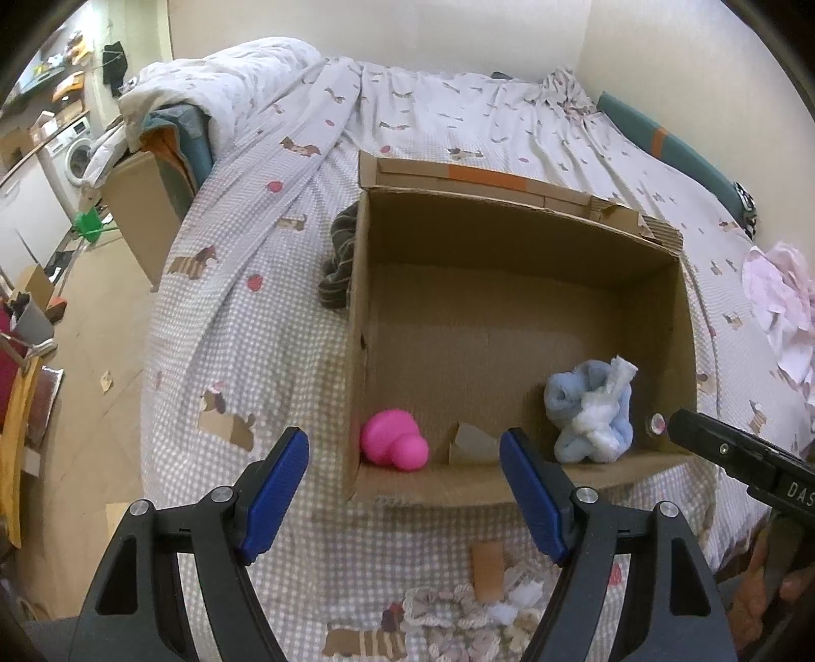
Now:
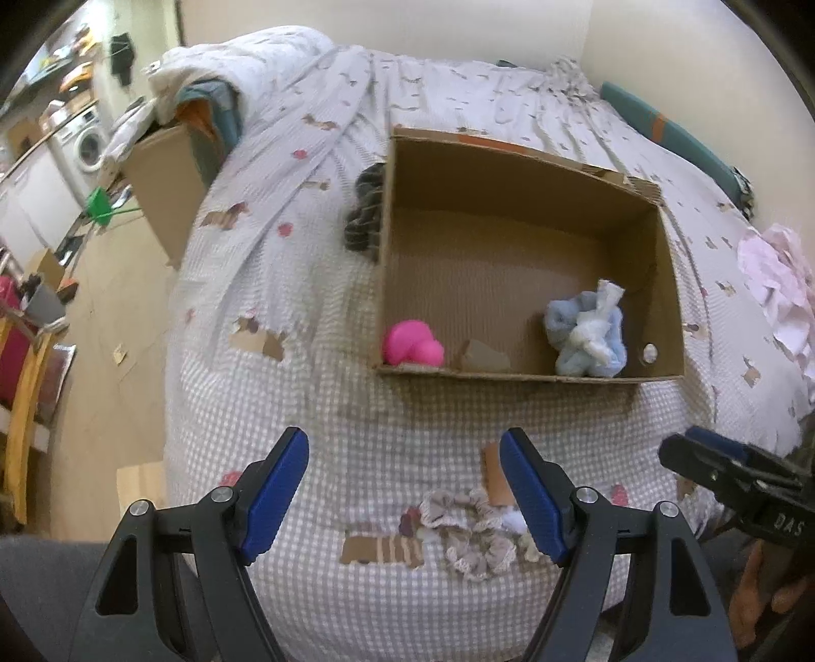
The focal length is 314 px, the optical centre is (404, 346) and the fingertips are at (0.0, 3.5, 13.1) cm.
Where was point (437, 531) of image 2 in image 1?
[420, 627]
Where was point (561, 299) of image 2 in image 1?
[564, 371]
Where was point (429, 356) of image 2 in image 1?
[412, 454]
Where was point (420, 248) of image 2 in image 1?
[403, 313]
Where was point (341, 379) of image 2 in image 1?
[315, 473]
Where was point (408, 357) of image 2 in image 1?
[388, 457]
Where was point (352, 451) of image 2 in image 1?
[330, 554]
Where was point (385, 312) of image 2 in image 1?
[360, 401]
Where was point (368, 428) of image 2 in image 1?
[346, 530]
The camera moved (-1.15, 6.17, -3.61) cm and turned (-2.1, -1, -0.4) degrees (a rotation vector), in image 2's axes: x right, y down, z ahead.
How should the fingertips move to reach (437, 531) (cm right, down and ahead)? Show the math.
In image 1: (420, 627)
Lens distortion: too large to triangulate
Depth by eye: about 21.0 cm
Right of the camera: about 2.5 cm
Down from the camera: about 14.2 cm
From the fingertips = (right, down, depth) - fingertips = (2.5, 14.2, 21.0) - (0.0, 3.5, 13.1) = (2.5, 10.7, 7.9) cm
Between the fingers? no
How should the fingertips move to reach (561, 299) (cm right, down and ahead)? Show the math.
In image 1: (564, 371)
Lens distortion: too large to triangulate
Depth by eye: about 30.7 cm
Right of the camera: about 17.0 cm
Down from the camera: about -5.1 cm
From the fingertips = (right, down, depth) - fingertips = (17.0, -5.1, 30.7) - (0.0, 3.5, 13.1) = (17.0, -8.6, 17.6) cm
Between the fingers? no
